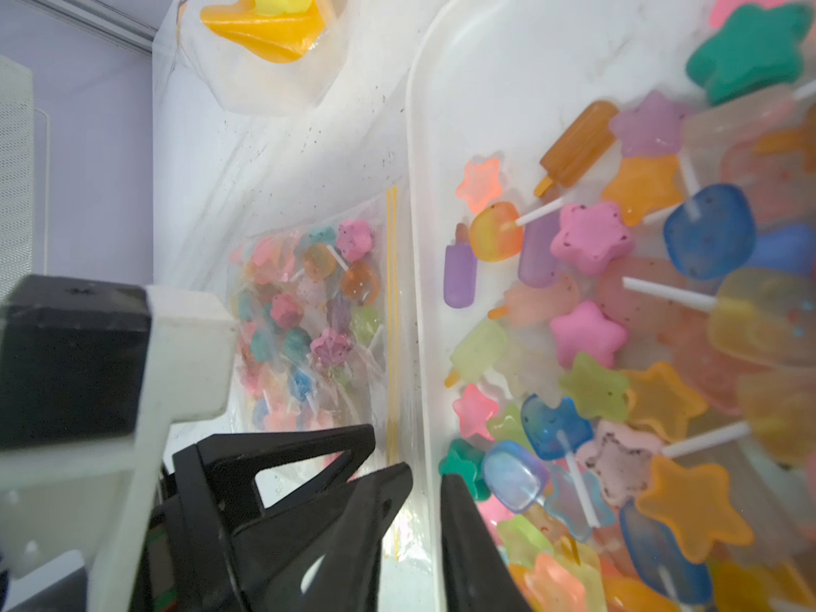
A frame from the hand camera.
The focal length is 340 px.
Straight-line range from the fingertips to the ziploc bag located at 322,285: 14.8 centimetres.
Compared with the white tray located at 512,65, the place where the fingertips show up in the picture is lower.
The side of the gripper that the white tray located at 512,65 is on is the right.
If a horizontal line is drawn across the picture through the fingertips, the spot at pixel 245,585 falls below it.
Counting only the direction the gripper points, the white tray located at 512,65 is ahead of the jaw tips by 10.5 centimetres.
